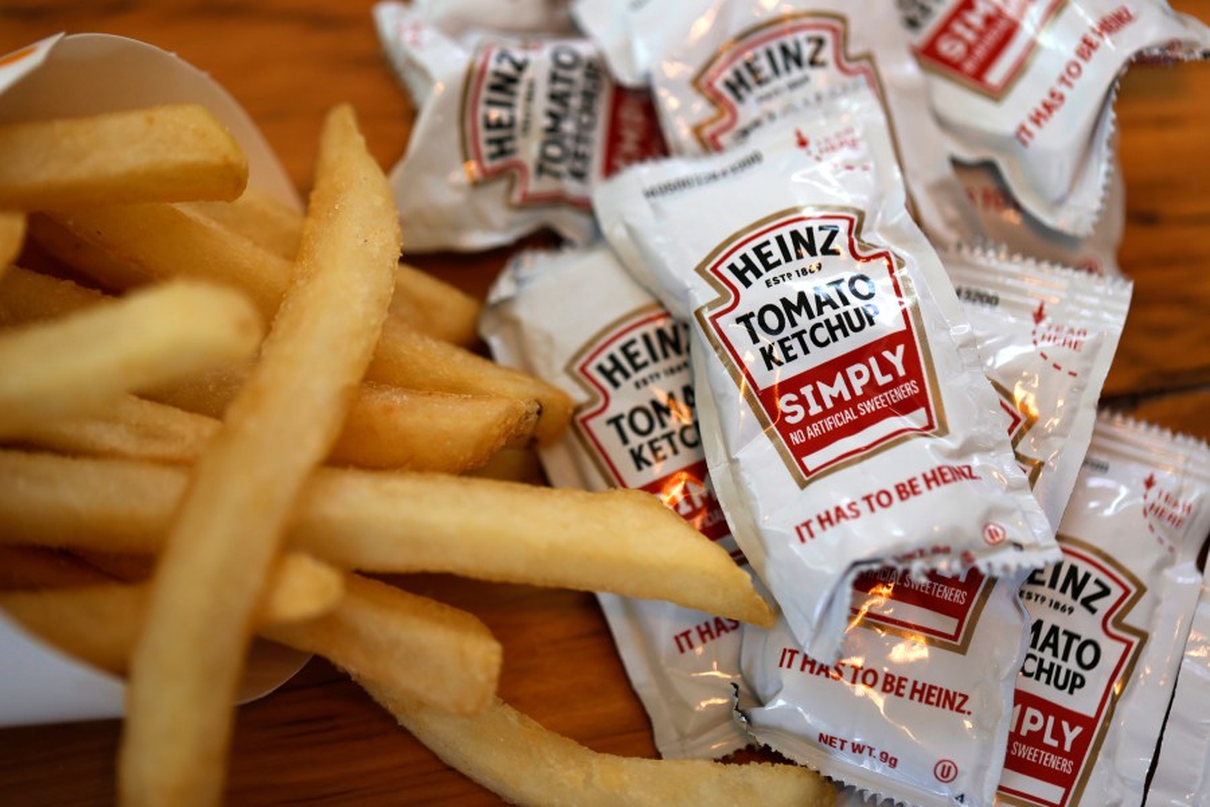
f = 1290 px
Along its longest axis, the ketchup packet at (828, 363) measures 70 millimeters.
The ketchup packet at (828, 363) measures 43 millimeters across.
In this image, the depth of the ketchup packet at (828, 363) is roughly 196 millimeters.
